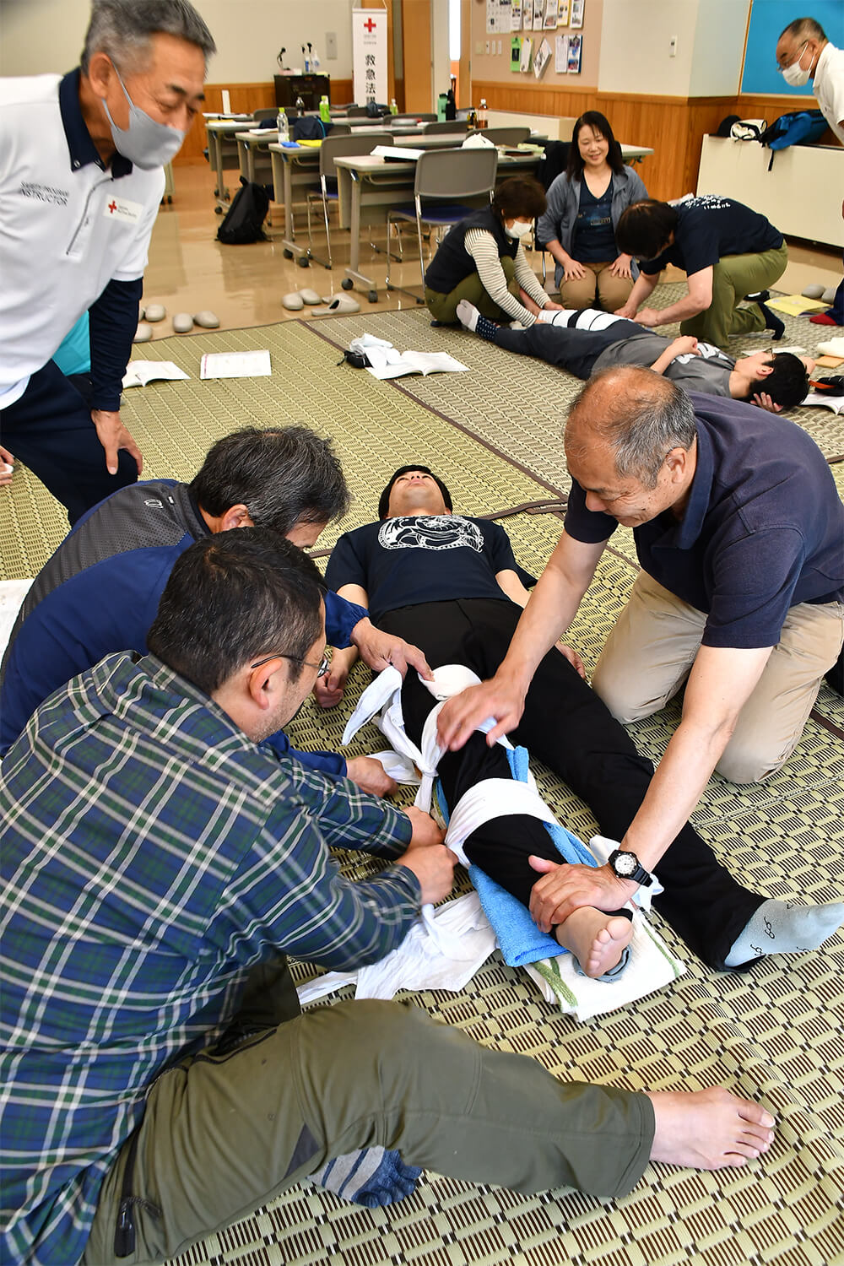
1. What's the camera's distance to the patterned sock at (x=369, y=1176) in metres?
1.67
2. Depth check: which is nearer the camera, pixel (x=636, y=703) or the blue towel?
blue towel
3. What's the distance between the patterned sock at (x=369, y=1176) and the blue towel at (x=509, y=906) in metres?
0.52
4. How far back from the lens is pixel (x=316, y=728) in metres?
2.63
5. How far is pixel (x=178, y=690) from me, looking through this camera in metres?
1.58
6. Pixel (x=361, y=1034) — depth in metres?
1.58
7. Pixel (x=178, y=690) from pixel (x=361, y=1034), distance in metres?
0.51
